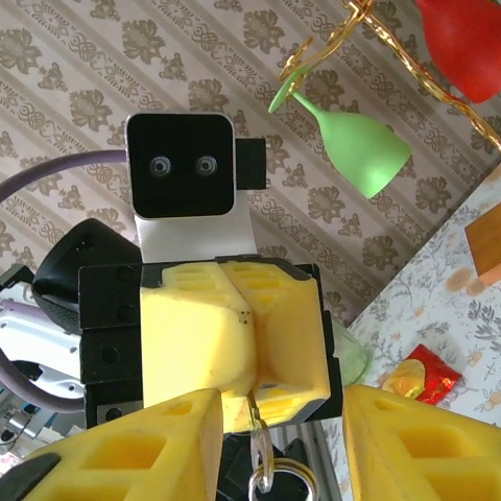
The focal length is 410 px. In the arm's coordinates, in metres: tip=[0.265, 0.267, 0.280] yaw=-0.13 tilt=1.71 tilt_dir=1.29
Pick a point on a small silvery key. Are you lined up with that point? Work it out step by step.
Small silvery key: pixel (257, 421)
Where the gripper would land if it went straight down: (282, 405)
Gap right in the picture: about -0.005 m
Gap up in the picture: about -0.003 m
Picture right, in the arm's axes = (cos(yaw), sin(yaw)) = (cos(-0.13), sin(-0.13)) = (0.992, -0.130)
Picture up, in the arm's axes = (-sin(yaw), cos(yaw)) = (0.130, 0.992)
Move = gap right * picture right + gap up * picture up = -0.005 * (0.992, -0.130) + (-0.003) * (0.130, 0.992) = (-0.005, -0.002) m
New position = tip + move = (0.265, 0.267) + (-0.005, -0.002) = (0.260, 0.265) m
Distance to move = sqrt((-0.005)^2 + (-0.002)^2) = 0.005 m
Lined up (within 0.02 m)? 0.005 < 0.02, so yes
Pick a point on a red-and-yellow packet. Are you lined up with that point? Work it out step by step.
Red-and-yellow packet: pixel (424, 376)
Where the gripper would land if it went straight down: (282, 405)
Gap right in the picture: about -0.026 m, ignoring height (the point only appears right of the landing spot because of the viewpoint)
Gap up in the picture: about 0.311 m
Picture right, in the arm's axes = (cos(yaw), sin(yaw)) = (cos(-0.13), sin(-0.13)) = (0.992, -0.130)
Picture up, in the arm's axes = (-sin(yaw), cos(yaw)) = (0.130, 0.992)
Move = gap right * picture right + gap up * picture up = -0.026 * (0.992, -0.130) + 0.311 * (0.130, 0.992) = (0.015, 0.312) m
New position = tip + move = (0.265, 0.267) + (0.015, 0.312) = (0.280, 0.579) m
Distance to move = sqrt(0.015^2 + 0.312^2) = 0.312 m
Lined up (within 0.02 m)? 0.312 >= 0.02, so no
